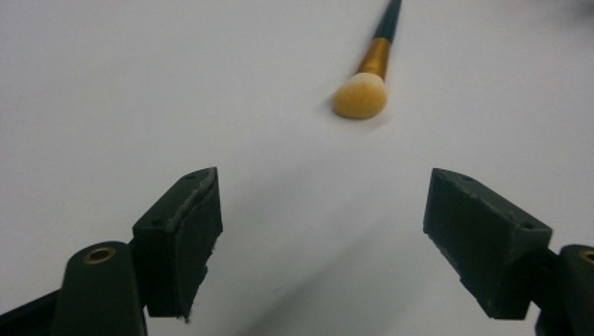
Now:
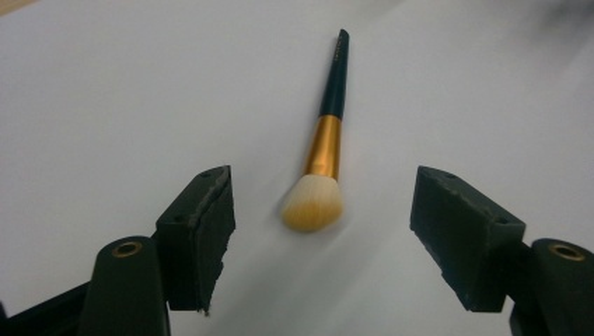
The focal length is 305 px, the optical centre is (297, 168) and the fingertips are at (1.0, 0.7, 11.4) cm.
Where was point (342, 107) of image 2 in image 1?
[393, 36]
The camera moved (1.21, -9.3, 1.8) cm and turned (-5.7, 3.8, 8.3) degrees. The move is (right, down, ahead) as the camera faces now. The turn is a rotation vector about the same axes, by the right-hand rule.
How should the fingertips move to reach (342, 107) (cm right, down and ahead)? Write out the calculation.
In image 1: (393, 36)
Lens distortion: small
With the camera's turn undone = (393, 36) rotated by (5.7, -3.8, -8.3) degrees = (353, -11)
Shift in y = -11 - 107 = -118 px
Pixels from centre = -11 - 168 = -179 px
Depth = (focal length × move down - pixels from centre × move ahead) / shift = (305 × (-9.3) - (-179) × 1.8) / (-118) = (-2836.5 - (-322.2)) / (-118) = -2514.3 / (-118) = 21.3 cm
Right of the camera = (x - centre x) × depth / focal length = (342 - 297) × 21.3 / 305 = 3.1 cm
Down from the camera = (y - centre y) × depth / focal length = (107 - 168) × 21.3 / 305 = -4.3 cm
Offset = (right, down, depth) - fingertips = (3.1, -4.3, 21.3) - (1.0, 0.7, 11.4) = (2.1, -5.0, 9.9) cm
Would closing now pinch that exact spot? no
